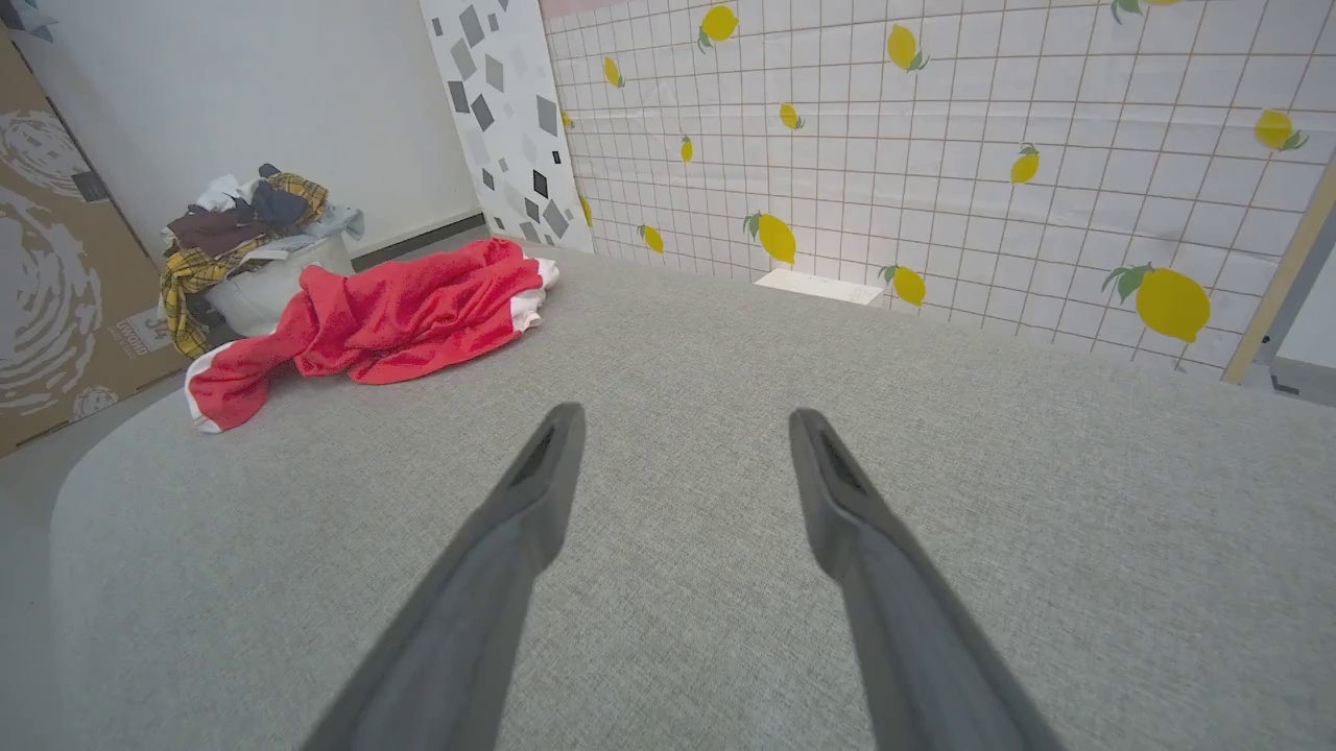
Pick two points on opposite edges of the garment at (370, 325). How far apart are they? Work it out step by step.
Physical span ~ 8.2 cm
Opposite edges: (356, 274), (386, 383)
Span in pixels = sqrt((386 - 356)**2 + (383 - 274)**2) = 113 px
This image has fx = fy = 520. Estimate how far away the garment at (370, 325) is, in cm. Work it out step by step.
Depth = focal length * physical span / span in pixels = 520 * 8.2 / 113 = 37.7 cm
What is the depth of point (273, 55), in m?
1.367
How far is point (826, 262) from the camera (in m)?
0.872
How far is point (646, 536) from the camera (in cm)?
22.9
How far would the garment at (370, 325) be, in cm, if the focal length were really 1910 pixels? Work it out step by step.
Depth = focal length * physical span / span in pixels = 1910 * 8.2 / 113 = 138.6 cm
